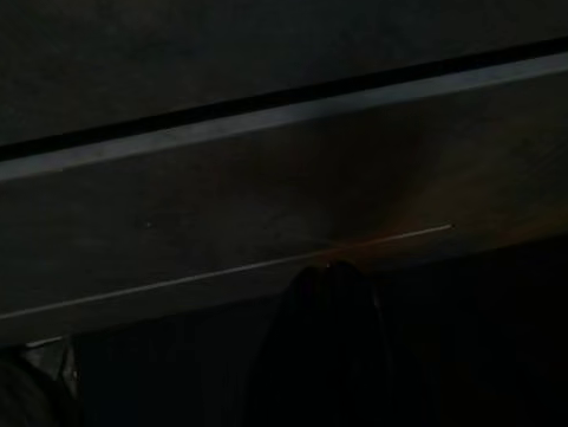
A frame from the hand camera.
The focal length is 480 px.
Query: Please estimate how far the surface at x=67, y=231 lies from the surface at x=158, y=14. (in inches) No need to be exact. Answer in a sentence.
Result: The surface at x=67, y=231 and the surface at x=158, y=14 sit about 6 inches from each other.
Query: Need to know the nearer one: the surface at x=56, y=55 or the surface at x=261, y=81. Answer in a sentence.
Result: Of the surface at x=56, y=55 and the surface at x=261, y=81, the camera is closer to the surface at x=56, y=55.
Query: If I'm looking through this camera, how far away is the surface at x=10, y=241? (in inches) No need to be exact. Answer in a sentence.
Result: The camera sees the surface at x=10, y=241 at a depth of 8 inches.
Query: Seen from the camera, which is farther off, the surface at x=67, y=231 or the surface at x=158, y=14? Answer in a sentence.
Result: Comparing the surface at x=158, y=14 and the surface at x=67, y=231, the more distant object is the surface at x=67, y=231.
